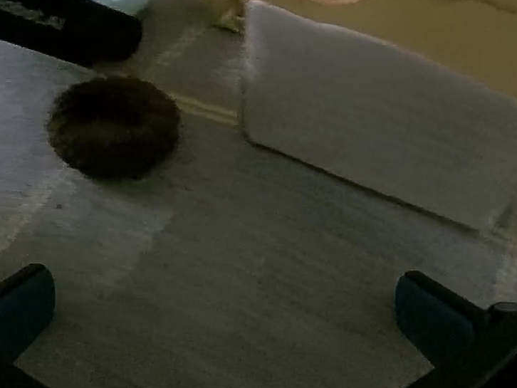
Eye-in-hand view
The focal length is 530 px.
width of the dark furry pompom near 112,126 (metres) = 0.046
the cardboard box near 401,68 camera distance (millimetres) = 138
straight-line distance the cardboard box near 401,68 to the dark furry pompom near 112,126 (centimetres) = 9.8
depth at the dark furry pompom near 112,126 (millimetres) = 180
